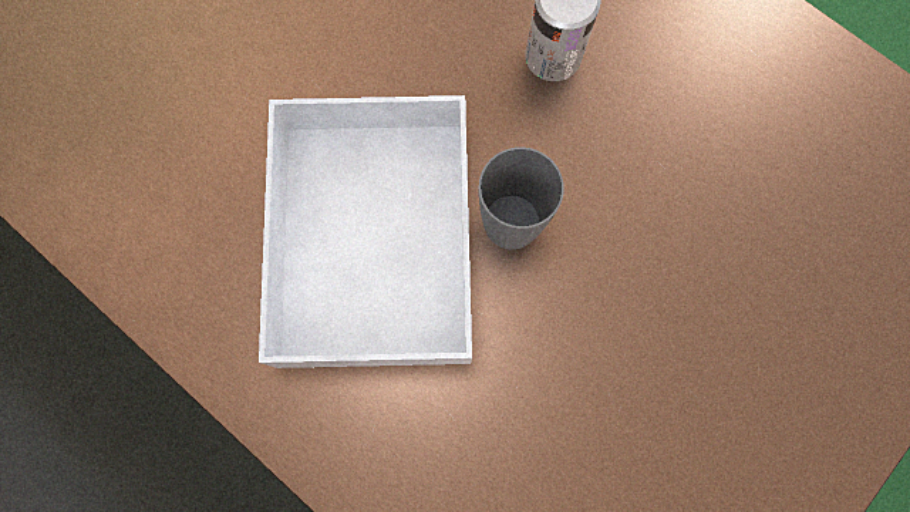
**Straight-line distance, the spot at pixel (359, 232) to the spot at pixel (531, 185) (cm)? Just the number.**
19.5

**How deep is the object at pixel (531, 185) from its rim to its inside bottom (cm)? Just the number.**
11.8

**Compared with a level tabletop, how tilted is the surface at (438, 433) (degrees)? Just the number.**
0

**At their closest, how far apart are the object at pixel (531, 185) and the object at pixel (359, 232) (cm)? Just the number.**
1.2

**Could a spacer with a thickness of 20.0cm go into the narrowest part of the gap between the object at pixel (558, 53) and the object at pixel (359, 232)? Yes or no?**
no

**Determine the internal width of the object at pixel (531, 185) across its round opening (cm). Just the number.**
7.7

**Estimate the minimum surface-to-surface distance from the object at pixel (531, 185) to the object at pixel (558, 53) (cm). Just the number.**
13.5

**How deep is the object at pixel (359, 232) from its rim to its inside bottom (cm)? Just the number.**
6.7

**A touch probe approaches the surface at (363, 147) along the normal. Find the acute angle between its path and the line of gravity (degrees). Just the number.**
0

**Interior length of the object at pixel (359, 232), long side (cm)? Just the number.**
26.3

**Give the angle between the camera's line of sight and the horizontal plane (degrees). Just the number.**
77

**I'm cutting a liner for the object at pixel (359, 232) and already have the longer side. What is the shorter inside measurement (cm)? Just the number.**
19.5

